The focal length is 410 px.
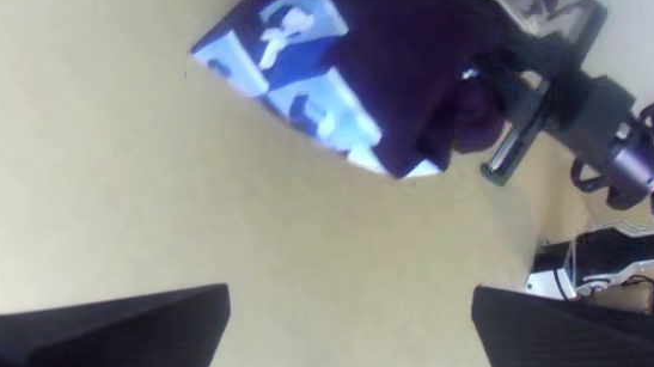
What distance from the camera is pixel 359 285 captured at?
1.202ft

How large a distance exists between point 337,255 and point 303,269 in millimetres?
38

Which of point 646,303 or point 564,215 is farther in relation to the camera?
point 646,303

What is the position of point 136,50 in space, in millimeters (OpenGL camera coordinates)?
(-159, 111, -307)

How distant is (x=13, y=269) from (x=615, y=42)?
1.847m

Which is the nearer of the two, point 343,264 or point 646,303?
point 343,264

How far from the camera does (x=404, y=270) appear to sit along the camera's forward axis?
1.317ft

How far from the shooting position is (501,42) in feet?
0.875

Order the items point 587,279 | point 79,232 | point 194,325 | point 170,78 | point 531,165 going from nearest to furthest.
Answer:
1. point 194,325
2. point 79,232
3. point 170,78
4. point 587,279
5. point 531,165

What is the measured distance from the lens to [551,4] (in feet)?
1.663

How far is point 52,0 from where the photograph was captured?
26.9 cm

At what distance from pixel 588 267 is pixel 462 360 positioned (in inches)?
8.54

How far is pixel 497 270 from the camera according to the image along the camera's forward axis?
48.7cm

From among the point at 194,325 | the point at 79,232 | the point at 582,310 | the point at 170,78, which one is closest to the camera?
the point at 582,310

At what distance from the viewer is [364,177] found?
404mm

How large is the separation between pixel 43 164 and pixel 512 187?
0.566 m

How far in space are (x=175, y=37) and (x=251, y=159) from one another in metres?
0.129

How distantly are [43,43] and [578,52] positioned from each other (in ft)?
1.340

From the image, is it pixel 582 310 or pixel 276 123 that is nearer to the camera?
pixel 582 310

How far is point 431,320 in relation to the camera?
0.404 meters

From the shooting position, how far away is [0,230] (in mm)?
216

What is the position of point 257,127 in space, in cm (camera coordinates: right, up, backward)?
(-6.0, 4.9, -35.3)

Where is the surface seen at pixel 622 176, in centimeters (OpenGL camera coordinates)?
(22.1, 0.7, -25.2)
